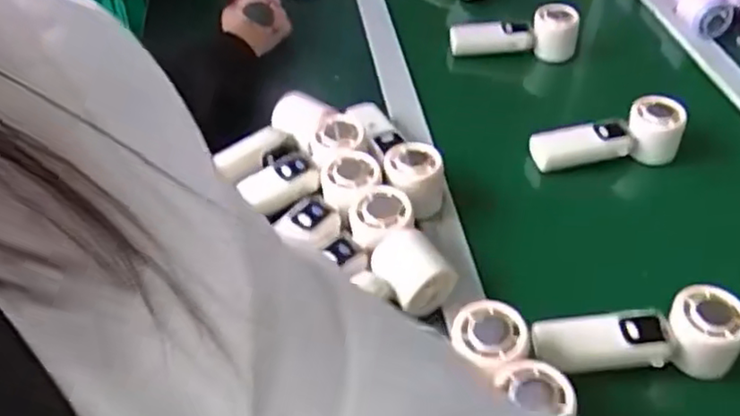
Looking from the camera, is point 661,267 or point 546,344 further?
point 661,267

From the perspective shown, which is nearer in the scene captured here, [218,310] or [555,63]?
[218,310]

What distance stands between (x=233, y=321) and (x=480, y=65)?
76.5cm

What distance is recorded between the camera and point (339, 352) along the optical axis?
0.226 metres

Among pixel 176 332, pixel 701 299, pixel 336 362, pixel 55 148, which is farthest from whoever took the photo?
pixel 701 299

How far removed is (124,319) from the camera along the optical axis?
16.9 cm

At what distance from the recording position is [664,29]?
98.8 cm

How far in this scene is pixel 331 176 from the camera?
2.084ft

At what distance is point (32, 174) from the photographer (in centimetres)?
15.4

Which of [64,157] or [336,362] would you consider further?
[336,362]

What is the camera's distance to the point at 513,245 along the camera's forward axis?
0.764m

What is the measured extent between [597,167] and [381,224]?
0.932 ft

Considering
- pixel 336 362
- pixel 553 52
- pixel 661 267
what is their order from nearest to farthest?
pixel 336 362, pixel 661 267, pixel 553 52

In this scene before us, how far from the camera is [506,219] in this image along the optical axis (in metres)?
0.752

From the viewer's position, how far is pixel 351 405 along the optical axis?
0.770 ft

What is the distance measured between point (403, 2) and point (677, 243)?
0.628 m

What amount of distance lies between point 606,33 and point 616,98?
0.115 m

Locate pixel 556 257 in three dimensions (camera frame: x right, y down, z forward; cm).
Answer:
(21.2, 5.6, 75.5)

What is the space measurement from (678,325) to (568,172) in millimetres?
229

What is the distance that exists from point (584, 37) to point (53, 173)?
111.3cm

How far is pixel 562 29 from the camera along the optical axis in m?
0.860

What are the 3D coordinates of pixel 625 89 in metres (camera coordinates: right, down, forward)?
(0.398, -0.185, 1.023)

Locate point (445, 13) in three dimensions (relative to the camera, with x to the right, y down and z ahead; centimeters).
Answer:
(12.4, -31.8, 108.3)
